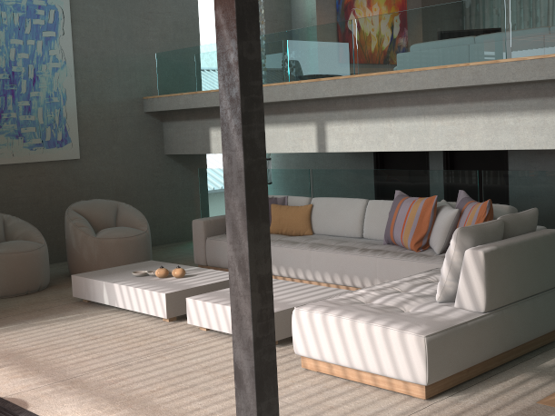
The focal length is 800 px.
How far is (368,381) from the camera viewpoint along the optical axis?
4.65m

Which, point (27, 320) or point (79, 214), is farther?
point (79, 214)

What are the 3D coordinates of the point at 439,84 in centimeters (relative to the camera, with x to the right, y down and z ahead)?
(144, -110, 716)

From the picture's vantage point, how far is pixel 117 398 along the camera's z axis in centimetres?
464

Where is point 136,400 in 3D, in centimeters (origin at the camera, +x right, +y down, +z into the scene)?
(-81, 110, 460)

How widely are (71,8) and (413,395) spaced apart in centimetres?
699

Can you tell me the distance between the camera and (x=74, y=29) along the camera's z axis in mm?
9620

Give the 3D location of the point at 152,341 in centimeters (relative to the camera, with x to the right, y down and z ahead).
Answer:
(-91, 97, 584)

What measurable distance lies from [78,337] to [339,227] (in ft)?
9.57

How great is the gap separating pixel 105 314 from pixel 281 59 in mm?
3577

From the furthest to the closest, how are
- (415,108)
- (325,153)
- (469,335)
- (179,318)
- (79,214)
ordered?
(325,153)
(79,214)
(415,108)
(179,318)
(469,335)

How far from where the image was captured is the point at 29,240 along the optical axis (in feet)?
26.7

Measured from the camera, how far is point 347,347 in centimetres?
468

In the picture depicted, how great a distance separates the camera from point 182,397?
4.61m

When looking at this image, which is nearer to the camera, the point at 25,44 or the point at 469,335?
the point at 469,335

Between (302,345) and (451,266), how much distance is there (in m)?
1.02

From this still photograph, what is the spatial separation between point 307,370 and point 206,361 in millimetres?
710

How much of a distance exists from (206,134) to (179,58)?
104 cm

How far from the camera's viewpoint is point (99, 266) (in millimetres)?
8344

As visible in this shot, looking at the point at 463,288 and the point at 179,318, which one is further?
the point at 179,318

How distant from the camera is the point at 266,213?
313 cm

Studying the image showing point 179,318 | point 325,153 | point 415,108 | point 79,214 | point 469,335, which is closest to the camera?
point 469,335

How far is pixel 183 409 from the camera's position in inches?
174
